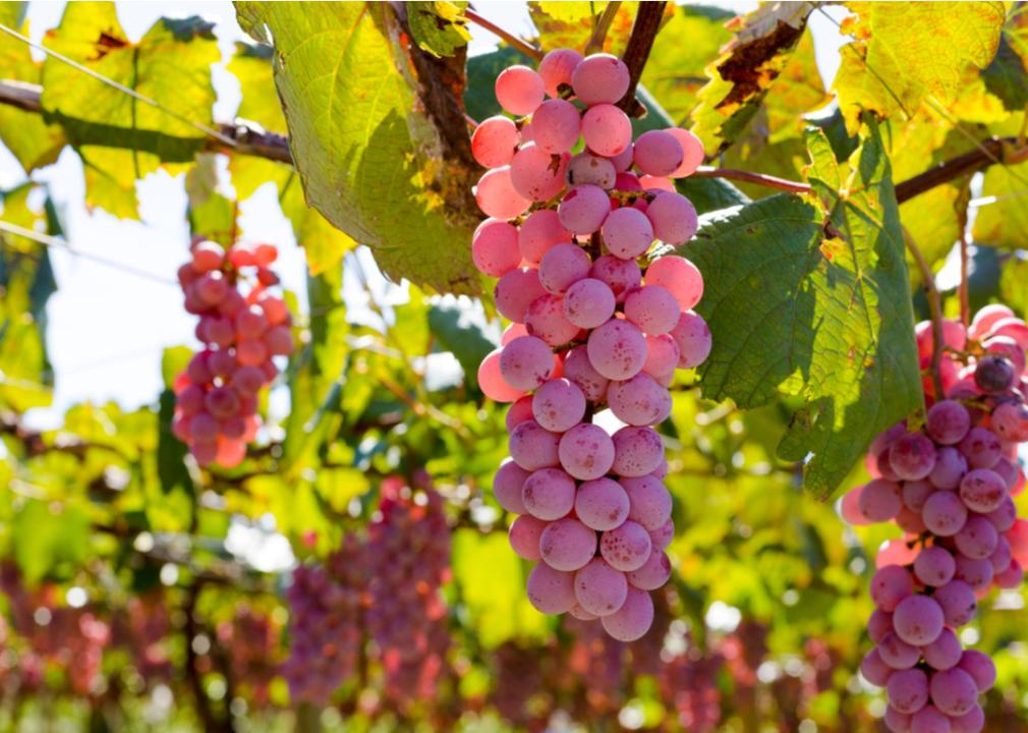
how wide would u say the grape cluster at pixel [587, 328] is
Use cm. 6.3
how wide would u say the grape stem at pixel [934, 315] is
Use cm. 0.3
how wide would u say the pink grape at pixel [638, 400] is
Use cm. 2.0
What size is the grape cluster at pixel [587, 328] along its longest edge, in cm? 18.1
From this vantage point, how far off is the pink grape at pixel [638, 400], in cm? 48.2
Tell me the distance from the viewpoint to the grape stem at pixel [934, 315]. Use cm. 63.9
